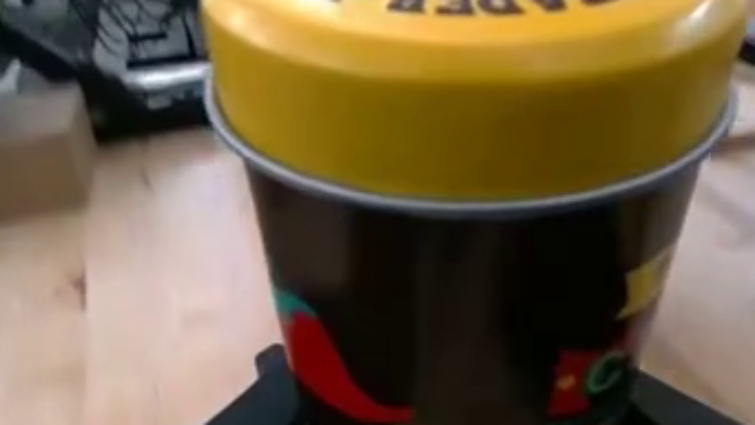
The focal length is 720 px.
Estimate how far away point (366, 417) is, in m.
0.07
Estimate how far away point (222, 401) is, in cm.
28.4
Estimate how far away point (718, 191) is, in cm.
41.0
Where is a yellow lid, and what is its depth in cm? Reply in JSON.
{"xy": [477, 27], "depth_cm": 5.1}
